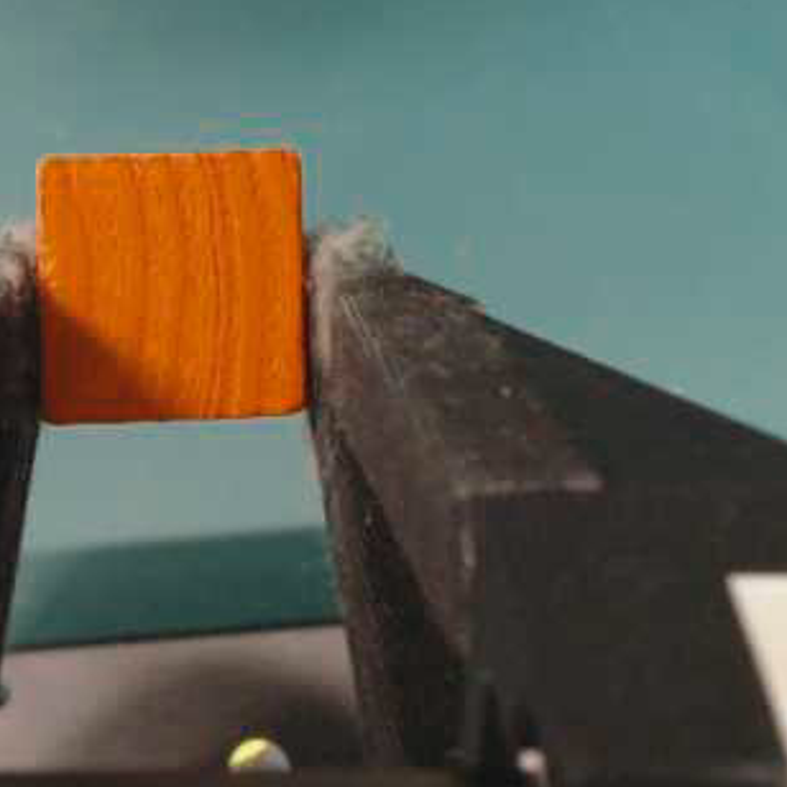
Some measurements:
<question>Before the grasp: does the block fit within a 1.2 inches grip aperture?
[A] Yes
[B] No</question>
<answer>[A]</answer>
